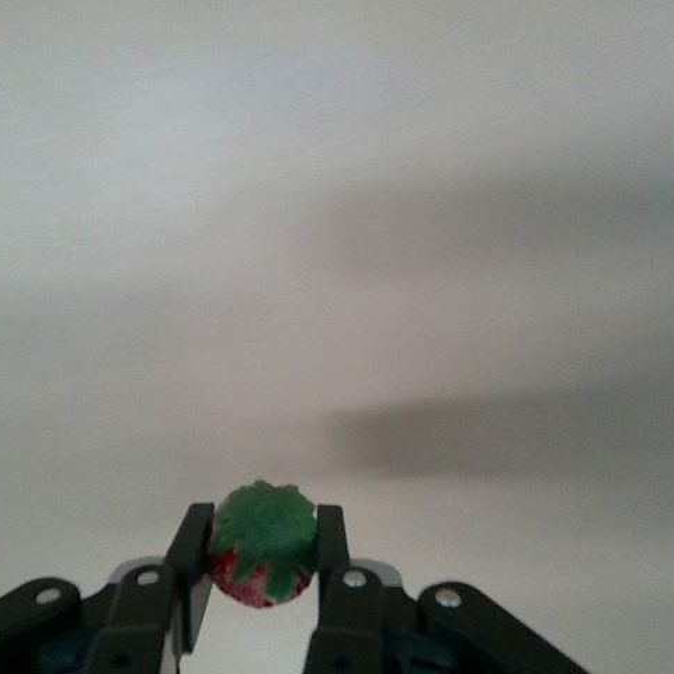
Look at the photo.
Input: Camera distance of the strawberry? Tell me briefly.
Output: 13.0cm, roughly.
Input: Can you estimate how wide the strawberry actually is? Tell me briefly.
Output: Somewhere near 2.6cm.
